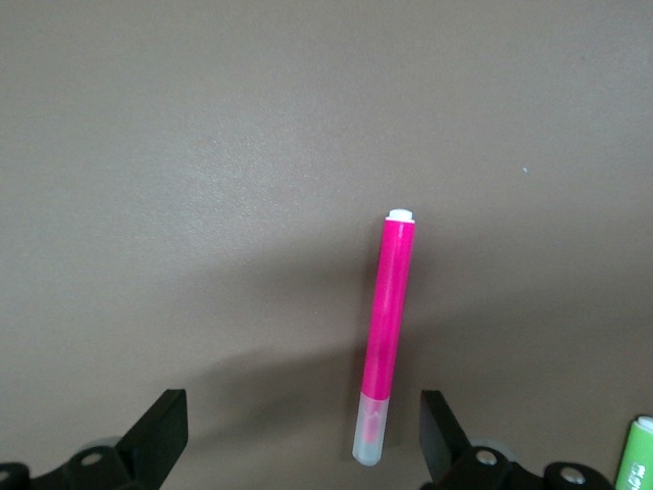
Set the gripper width for the pink marker at [400, 225]: how wide is it?
1.4 centimetres
Distance, the lime green marker at [636, 470] to the pink marker at [400, 225]?
19.7 centimetres
Please tell me whether the lime green marker at [636, 470] or the pink marker at [400, 225] is farther from the camera.
the lime green marker
How long does the pink marker at [400, 225] measure from end to end?
13.1 centimetres
